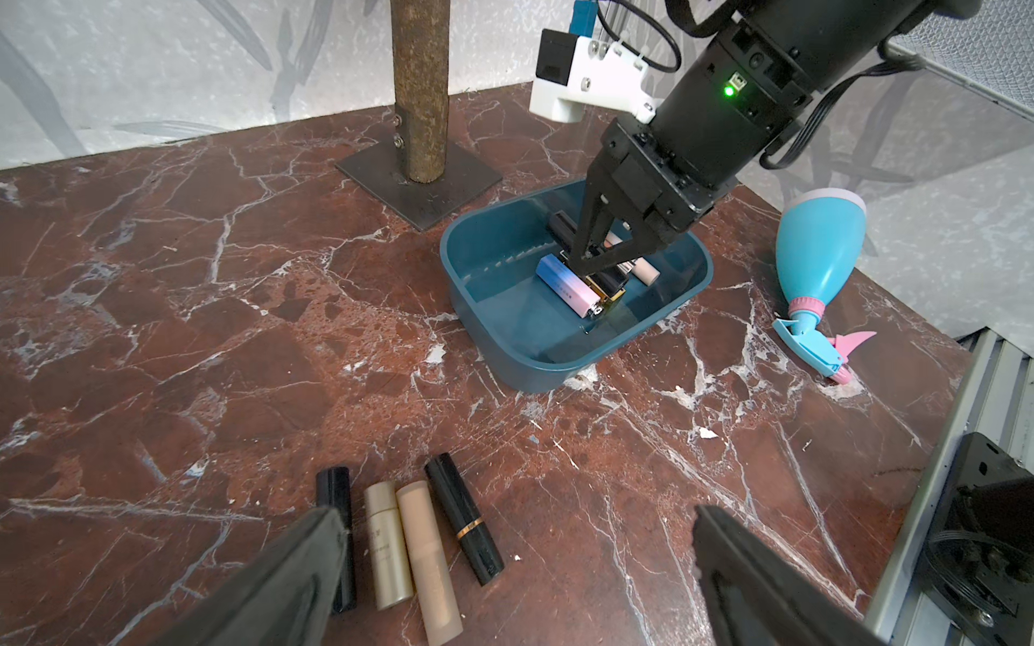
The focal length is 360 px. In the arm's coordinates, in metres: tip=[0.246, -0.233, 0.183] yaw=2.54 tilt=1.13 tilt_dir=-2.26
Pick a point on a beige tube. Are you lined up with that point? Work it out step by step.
Beige tube: pixel (428, 559)
Spot straight below the gripper: (465, 580)
Gap right in the image ≈ -0.024 m
Gap up in the image ≈ 0.009 m
Image right, in the arm's axes = (cos(yaw), sin(yaw)) = (cos(2.54), sin(2.54)) = (-0.824, 0.566)
Image up, in the arm's axes = (-sin(yaw), cos(yaw)) = (-0.566, -0.824)
Move = gap right × image right + gap up × image up = -0.024 × (-0.824, 0.566) + 0.009 × (-0.566, -0.824) = (0.015, -0.021) m
New position = tip + move = (0.246, -0.233) + (0.015, -0.021) = (0.261, -0.254) m
Distance to move = √(0.015² + (-0.021)²) = 0.026 m
Lined up (within 0.02 m)? 0.026 ≥ 0.02, so no
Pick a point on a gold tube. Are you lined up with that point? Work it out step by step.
Gold tube: pixel (386, 543)
Spot straight below the gripper: (465, 580)
Gap right in the image ≈ -0.050 m
Gap up in the image ≈ 0.017 m
Image right, in the arm's axes = (cos(yaw), sin(yaw)) = (cos(2.54), sin(2.54)) = (-0.824, 0.566)
Image up, in the arm's axes = (-sin(yaw), cos(yaw)) = (-0.566, -0.824)
Move = gap right × image right + gap up × image up = -0.050 × (-0.824, 0.566) + 0.017 × (-0.566, -0.824) = (0.032, -0.042) m
New position = tip + move = (0.246, -0.233) + (0.032, -0.042) = (0.278, -0.275) m
Distance to move = √(0.032² + (-0.042)²) = 0.053 m
Lined up (within 0.02 m)? 0.053 ≥ 0.02, so no
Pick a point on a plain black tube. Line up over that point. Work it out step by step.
Plain black tube: pixel (335, 491)
Spot straight below the gripper: (465, 580)
Gap right in the image ≈ -0.086 m
Gap up in the image ≈ 0.043 m
Image right, in the arm's axes = (cos(yaw), sin(yaw)) = (cos(2.54), sin(2.54)) = (-0.824, 0.566)
Image up, in the arm's axes = (-sin(yaw), cos(yaw)) = (-0.566, -0.824)
Move = gap right × image right + gap up × image up = -0.086 × (-0.824, 0.566) + 0.043 × (-0.566, -0.824) = (0.047, -0.084) m
New position = tip + move = (0.246, -0.233) + (0.047, -0.084) = (0.293, -0.317) m
Distance to move = √(0.047² + (-0.084)²) = 0.096 m
Lined up to begin with (within 0.02 m)? 0.096 ≥ 0.02, so no
